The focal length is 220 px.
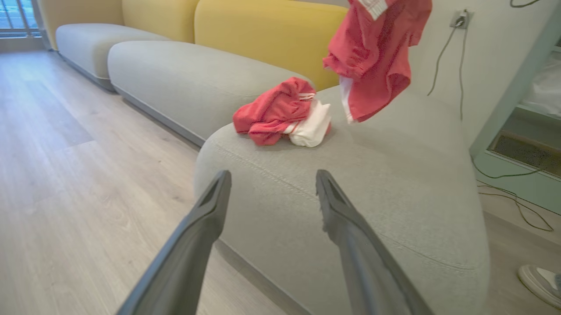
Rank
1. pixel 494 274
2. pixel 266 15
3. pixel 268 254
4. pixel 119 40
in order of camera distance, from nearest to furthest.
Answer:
pixel 268 254, pixel 494 274, pixel 266 15, pixel 119 40

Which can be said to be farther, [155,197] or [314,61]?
[314,61]

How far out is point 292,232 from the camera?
34.9 centimetres

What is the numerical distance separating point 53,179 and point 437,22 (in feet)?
6.209

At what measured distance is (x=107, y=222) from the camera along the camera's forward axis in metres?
0.620

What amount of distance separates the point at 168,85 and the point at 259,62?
0.470m

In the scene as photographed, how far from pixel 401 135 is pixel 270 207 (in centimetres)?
37.1

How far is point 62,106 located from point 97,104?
0.175 m

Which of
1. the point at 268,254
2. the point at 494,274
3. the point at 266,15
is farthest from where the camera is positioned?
the point at 266,15

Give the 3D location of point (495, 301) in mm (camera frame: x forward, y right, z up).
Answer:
(562, 621, -436)

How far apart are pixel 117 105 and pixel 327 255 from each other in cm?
151.4

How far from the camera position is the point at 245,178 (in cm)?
39.4

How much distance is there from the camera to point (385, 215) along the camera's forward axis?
0.311 meters

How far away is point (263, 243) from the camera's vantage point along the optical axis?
402mm

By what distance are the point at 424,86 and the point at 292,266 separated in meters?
1.370

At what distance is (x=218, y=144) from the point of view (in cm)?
45.1

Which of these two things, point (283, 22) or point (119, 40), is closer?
point (283, 22)

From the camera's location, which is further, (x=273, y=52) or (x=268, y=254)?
(x=273, y=52)

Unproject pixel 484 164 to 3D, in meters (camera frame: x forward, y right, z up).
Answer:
(1.087, 1.088, -0.078)

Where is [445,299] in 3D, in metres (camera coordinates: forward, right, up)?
(0.269, 0.222, -0.200)

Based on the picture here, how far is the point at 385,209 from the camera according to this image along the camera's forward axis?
31.7 centimetres

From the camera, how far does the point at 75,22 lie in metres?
1.853

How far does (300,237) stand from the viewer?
0.343 meters
